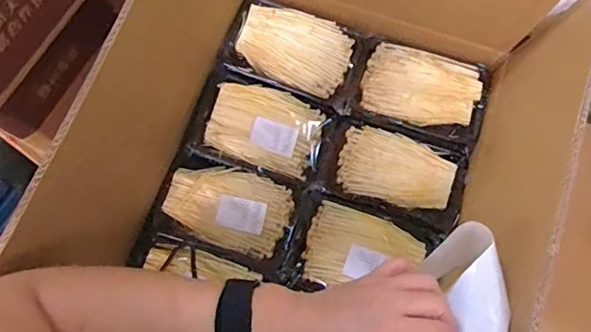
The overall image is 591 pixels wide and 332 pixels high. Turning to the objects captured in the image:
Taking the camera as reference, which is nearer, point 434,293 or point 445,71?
point 434,293

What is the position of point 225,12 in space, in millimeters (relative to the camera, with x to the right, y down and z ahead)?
(-92, -202, 645)

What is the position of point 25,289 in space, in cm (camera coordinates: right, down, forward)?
(-19.7, 9.0, 35.3)

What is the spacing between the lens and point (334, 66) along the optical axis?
693mm

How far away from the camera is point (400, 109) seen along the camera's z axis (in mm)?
679

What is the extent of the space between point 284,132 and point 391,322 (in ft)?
1.196

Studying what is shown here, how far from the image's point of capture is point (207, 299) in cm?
38.3

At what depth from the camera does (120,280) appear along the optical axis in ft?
1.239

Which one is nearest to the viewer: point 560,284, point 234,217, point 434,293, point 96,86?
point 434,293

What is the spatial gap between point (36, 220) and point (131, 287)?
0.127 m

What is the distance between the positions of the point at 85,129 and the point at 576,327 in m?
1.109

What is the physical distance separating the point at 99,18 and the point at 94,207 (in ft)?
0.659

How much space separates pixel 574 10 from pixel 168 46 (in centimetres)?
44.2

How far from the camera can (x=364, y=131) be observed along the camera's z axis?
678 millimetres

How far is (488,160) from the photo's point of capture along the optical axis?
62.2 cm

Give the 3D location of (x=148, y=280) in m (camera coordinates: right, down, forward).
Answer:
(-0.117, 0.091, 0.384)

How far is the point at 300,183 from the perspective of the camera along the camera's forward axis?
26.15 inches

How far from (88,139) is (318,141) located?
1.035 ft

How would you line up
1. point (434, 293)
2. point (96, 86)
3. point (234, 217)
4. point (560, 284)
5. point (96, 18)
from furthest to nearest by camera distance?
point (560, 284) > point (234, 217) > point (96, 18) > point (96, 86) > point (434, 293)

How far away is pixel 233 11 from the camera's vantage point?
2.218ft

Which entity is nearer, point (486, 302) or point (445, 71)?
point (486, 302)

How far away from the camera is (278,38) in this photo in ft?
2.263

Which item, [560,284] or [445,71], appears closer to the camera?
[445,71]
